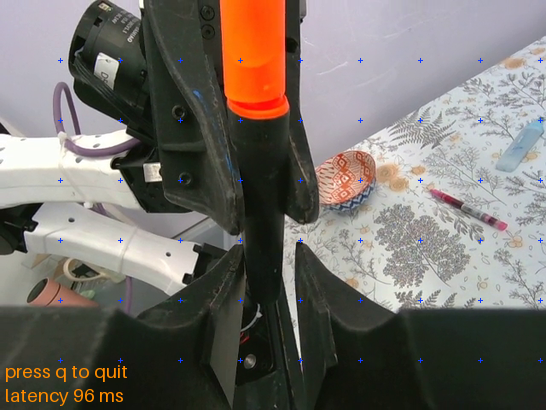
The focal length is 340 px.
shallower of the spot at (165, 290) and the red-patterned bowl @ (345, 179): the spot at (165, 290)
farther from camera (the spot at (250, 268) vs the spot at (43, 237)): the spot at (43, 237)
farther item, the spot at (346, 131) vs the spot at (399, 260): the spot at (346, 131)
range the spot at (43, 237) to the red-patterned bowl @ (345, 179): 44.9 cm
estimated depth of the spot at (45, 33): 51.3 cm
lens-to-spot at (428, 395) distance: 3.0 cm
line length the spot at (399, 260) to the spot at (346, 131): 33.2 cm
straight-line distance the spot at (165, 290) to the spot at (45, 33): 44.0 cm
